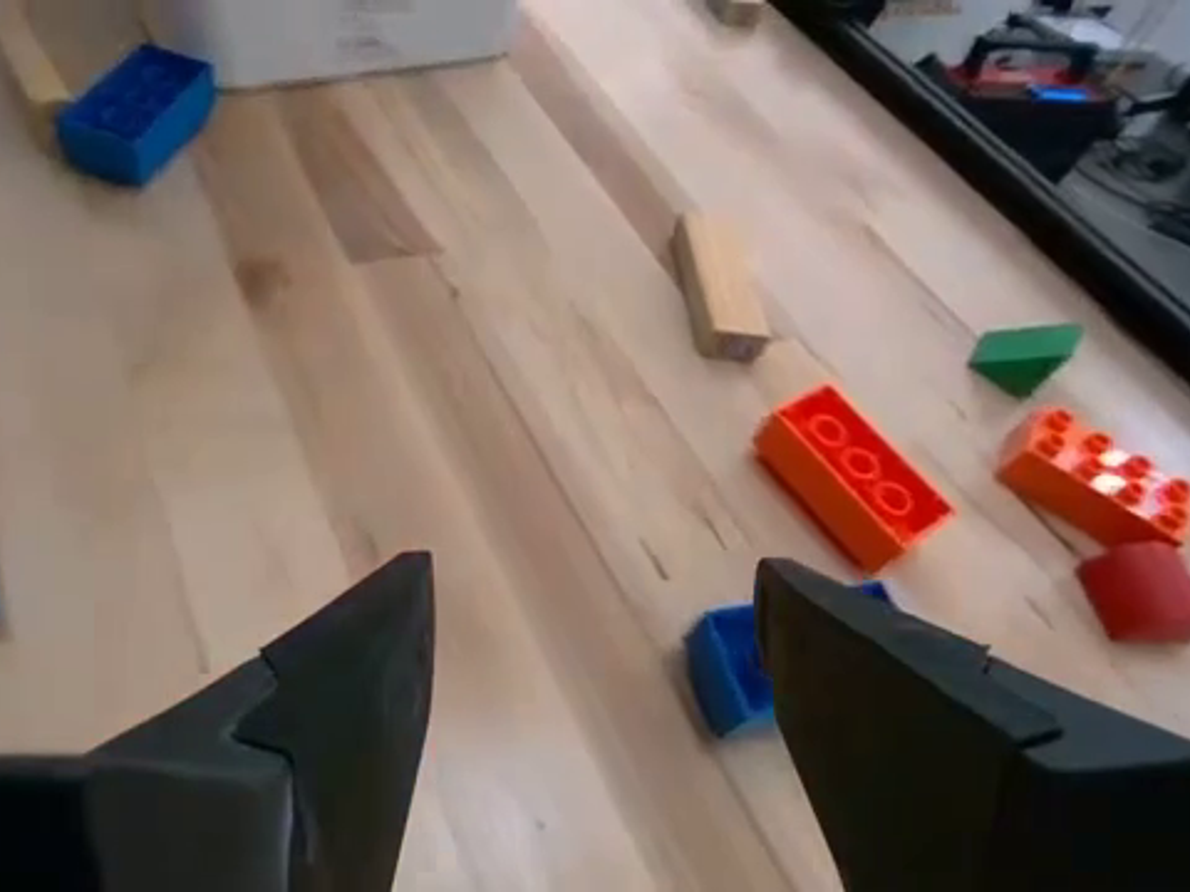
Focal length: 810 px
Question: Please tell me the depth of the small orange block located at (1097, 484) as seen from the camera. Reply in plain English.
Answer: The distance from the camera to the small orange block located at (1097, 484) comes out to 0.300 m.

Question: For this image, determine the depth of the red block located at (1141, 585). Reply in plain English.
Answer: The red block located at (1141, 585) has a depth from the camera of 0.280 m.

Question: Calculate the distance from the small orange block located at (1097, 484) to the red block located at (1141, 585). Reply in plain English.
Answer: From the small orange block located at (1097, 484) to the red block located at (1141, 585) it is 0.041 m.

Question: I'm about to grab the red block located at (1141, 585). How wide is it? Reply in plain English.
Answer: To grasp the red block located at (1141, 585), the gripper must open about 0.033 m.

